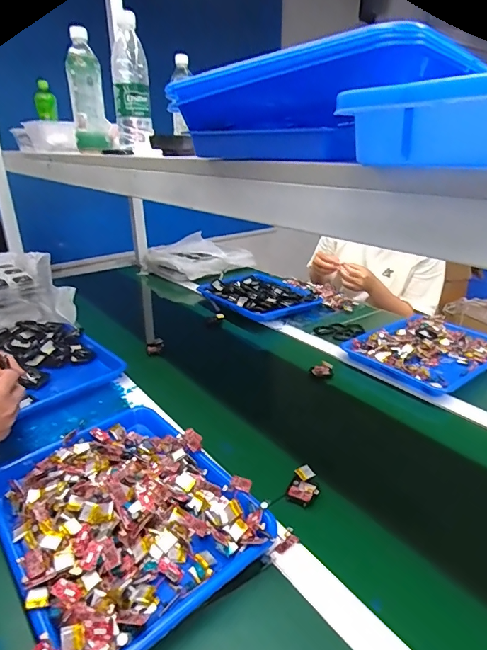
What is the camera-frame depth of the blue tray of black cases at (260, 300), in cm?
120.2
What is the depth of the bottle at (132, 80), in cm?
75.4
